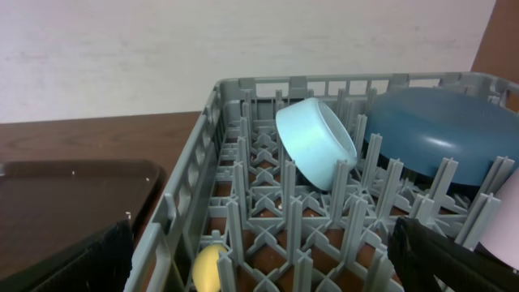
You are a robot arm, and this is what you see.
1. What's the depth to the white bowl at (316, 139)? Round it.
Along the camera's viewing axis, the white bowl at (316, 139) is 0.28 metres out.
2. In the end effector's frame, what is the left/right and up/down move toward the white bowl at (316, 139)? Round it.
The alignment correction needed for the white bowl at (316, 139) in the tool frame is 0.06 metres to the right and 0.04 metres down.
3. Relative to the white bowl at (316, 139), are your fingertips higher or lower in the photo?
The fingertips are lower in the photo.
